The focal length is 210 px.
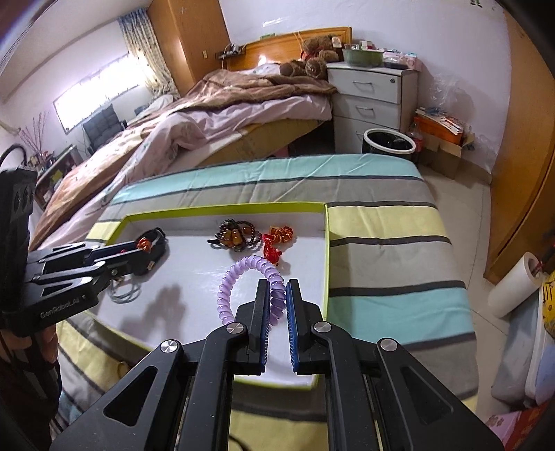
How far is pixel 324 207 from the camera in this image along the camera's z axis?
0.619 ft

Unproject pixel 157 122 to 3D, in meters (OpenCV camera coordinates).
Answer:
(-0.821, -0.767, 1.175)

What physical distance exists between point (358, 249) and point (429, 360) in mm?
119

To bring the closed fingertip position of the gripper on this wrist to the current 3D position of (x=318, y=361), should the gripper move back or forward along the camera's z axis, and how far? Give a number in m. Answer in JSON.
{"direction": "back", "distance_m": 0.067}

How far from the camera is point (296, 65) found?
94.9 cm

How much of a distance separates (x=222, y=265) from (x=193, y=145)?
675 millimetres

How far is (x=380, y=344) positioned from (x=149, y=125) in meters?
1.65

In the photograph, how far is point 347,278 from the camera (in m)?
0.17

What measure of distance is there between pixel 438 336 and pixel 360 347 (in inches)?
4.43

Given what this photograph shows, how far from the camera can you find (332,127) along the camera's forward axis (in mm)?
1147

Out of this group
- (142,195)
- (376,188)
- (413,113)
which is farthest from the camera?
(413,113)

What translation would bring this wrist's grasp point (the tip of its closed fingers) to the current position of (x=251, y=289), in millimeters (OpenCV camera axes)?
(-22, 13, 51)

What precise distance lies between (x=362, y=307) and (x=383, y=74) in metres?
1.00

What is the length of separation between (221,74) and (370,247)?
6.967 ft

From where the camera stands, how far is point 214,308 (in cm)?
17.3

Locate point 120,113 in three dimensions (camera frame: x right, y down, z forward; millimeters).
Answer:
(-1931, -1485, 1805)

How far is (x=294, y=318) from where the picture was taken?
0.08 metres

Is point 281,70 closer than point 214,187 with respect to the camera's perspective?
No

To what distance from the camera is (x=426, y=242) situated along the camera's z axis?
171 mm

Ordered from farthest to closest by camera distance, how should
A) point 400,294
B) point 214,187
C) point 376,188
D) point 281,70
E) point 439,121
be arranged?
point 281,70
point 439,121
point 214,187
point 376,188
point 400,294

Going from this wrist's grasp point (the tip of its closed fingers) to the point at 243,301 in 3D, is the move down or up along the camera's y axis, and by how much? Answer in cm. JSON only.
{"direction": "down", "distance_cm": 2.2}

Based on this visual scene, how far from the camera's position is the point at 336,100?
3.065 feet

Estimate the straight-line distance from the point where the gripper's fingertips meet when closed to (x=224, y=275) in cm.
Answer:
8.2

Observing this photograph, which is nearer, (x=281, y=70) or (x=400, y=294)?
(x=400, y=294)

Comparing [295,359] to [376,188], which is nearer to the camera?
[295,359]

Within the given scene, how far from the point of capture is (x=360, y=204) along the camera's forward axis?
22.2 cm

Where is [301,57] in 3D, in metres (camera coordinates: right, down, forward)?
(0.183, -1.227, 1.112)
